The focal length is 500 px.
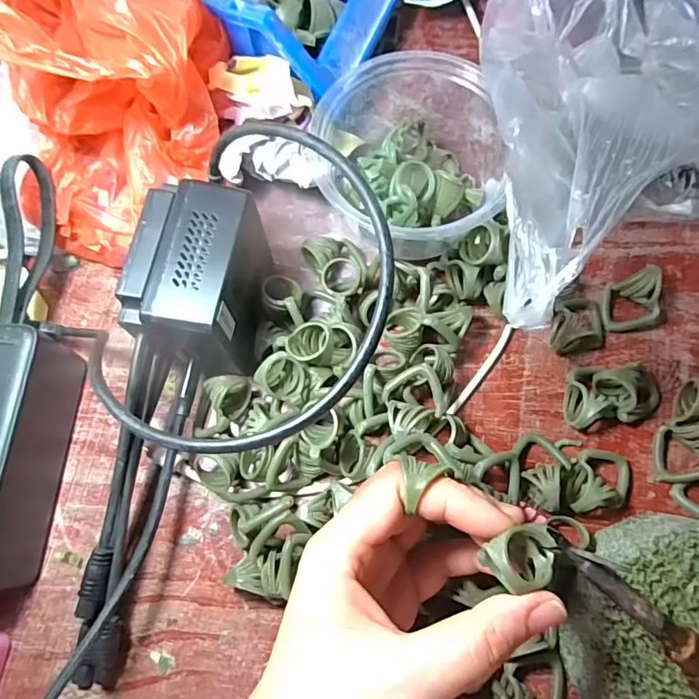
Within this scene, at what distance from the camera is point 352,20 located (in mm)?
334

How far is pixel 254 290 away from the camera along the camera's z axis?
279 mm

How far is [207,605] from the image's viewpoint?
0.26 metres

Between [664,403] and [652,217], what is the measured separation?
11.6cm

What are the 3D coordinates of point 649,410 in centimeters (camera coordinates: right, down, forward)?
(16.8, 3.5, 27.2)

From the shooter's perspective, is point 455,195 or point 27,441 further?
point 455,195

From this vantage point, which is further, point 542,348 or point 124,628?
point 542,348

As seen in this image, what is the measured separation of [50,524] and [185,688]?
4.46 inches

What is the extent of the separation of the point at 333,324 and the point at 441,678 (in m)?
0.18

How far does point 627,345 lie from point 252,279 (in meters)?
0.22

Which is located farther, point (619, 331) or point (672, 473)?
point (619, 331)

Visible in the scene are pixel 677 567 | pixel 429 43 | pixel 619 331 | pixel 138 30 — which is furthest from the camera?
pixel 429 43

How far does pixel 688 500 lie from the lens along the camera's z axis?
0.25m

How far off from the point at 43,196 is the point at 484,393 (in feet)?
0.93

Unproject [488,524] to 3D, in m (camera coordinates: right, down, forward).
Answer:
(0.052, 0.065, 0.178)

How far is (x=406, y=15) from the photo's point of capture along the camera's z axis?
0.38m

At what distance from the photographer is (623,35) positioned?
286 mm

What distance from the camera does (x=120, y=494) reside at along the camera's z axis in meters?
0.24

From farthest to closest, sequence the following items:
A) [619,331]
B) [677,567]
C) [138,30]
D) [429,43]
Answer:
1. [429,43]
2. [619,331]
3. [138,30]
4. [677,567]

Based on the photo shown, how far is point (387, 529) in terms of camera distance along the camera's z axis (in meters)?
0.18

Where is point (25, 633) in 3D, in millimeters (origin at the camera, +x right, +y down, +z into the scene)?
(-168, 149, 255)

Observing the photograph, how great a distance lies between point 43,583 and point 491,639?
0.24 meters

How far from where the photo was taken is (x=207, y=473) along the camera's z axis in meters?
0.27
